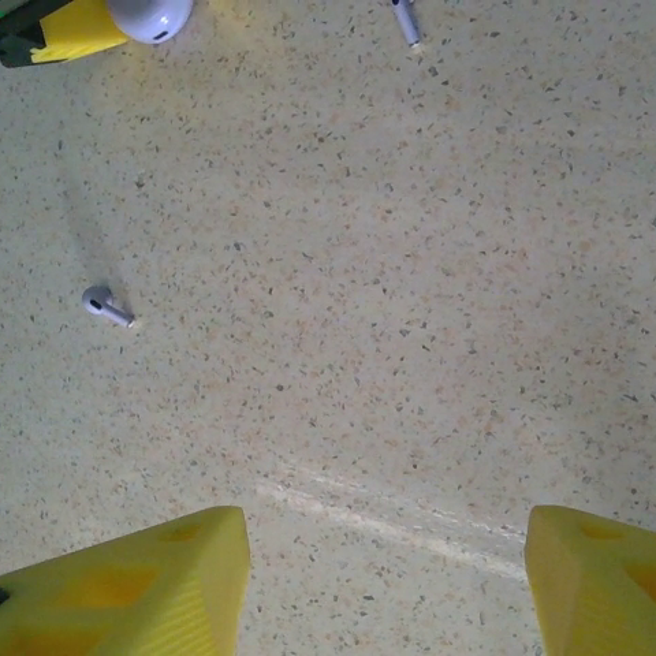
Input: How far should you strafe to line up with the tiny stemmed earbud?
Output: Approximately 6.1 in to the left.
Input: how far away is the tiny stemmed earbud from the camera in this shot
Output: 11.4 in, roughly.
